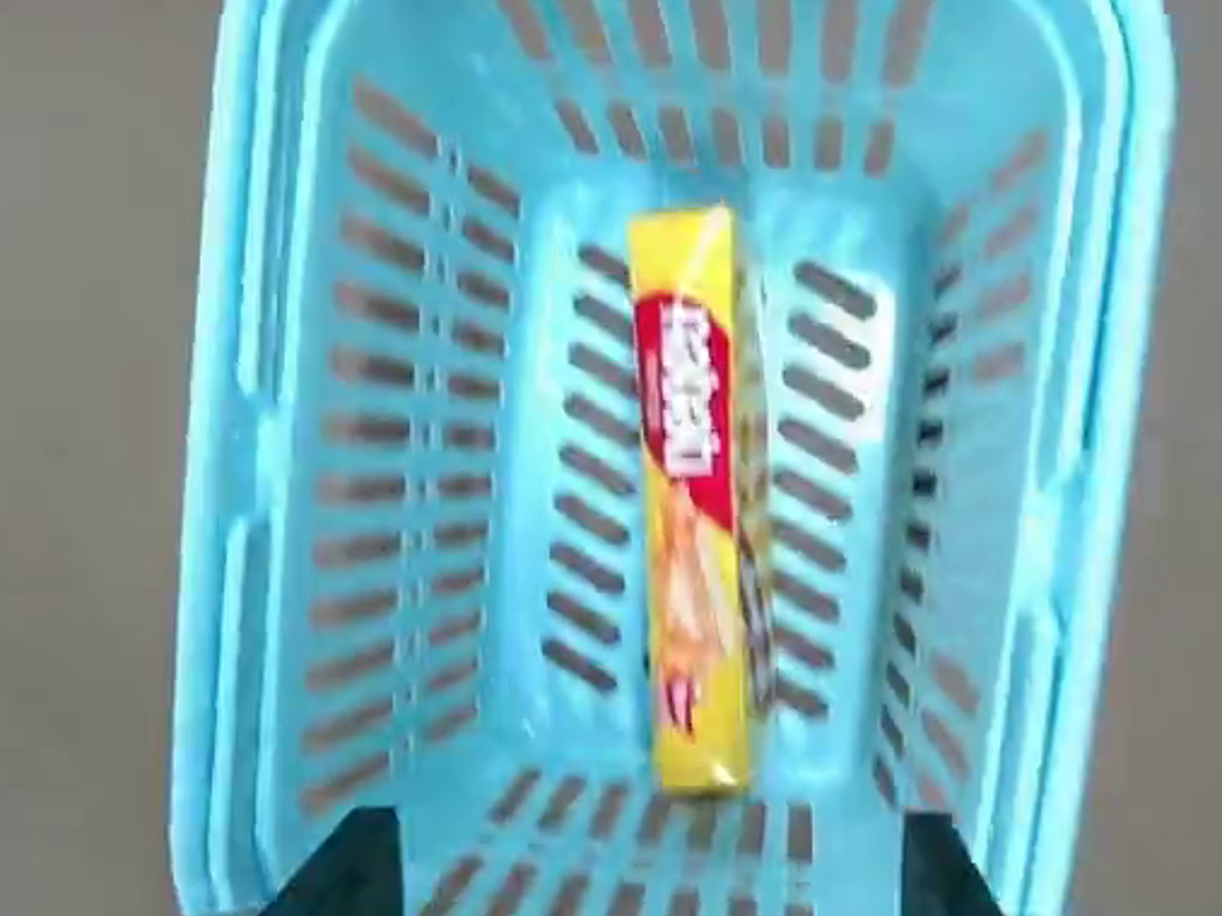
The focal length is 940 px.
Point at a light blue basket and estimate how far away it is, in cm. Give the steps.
Position in the image: (292, 420)
Endpoints: (186, 487), (1120, 529)
Span in the image = sqrt((1120 - 186)^2 + (529 - 487)^2) = 935 px
True span: about 23.5 cm
Depth = focal length * true span / span in the image = 940 * 23.5 / 935 = 23.6 cm
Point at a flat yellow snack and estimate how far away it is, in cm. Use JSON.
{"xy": [690, 529], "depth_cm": 31.2}
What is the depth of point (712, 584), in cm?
31.4
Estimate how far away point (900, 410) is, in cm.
39.5
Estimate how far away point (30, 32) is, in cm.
41.9
